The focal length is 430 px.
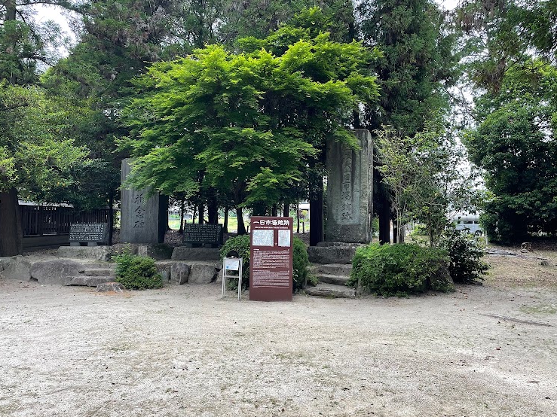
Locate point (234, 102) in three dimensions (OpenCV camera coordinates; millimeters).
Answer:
(-1096, -2604, 10641)

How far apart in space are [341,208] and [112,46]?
10027mm

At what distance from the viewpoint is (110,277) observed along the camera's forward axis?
35.0 ft

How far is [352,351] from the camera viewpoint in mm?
5114

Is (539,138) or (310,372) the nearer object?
(310,372)

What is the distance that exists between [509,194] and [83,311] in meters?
19.4

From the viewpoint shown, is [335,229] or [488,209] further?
[488,209]

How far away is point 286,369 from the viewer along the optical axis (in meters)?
4.43

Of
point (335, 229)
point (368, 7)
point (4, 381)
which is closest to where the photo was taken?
point (4, 381)

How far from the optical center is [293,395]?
3742mm

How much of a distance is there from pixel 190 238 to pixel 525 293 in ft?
29.2

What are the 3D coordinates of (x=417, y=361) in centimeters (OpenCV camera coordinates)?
(152, 168, 473)

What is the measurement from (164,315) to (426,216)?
21.4ft

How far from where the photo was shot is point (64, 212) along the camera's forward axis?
57.8ft

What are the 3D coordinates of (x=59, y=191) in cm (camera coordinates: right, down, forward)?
(-784, -61, 1543)

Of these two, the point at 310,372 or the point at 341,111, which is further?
the point at 341,111

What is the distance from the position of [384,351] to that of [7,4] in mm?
14771

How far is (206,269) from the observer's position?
10.9 meters

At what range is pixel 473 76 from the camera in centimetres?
687

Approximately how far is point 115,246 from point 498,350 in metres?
10.2

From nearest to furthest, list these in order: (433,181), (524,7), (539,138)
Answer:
1. (524,7)
2. (433,181)
3. (539,138)

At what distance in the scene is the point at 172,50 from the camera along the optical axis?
14.6 m

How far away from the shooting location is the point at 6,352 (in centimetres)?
499
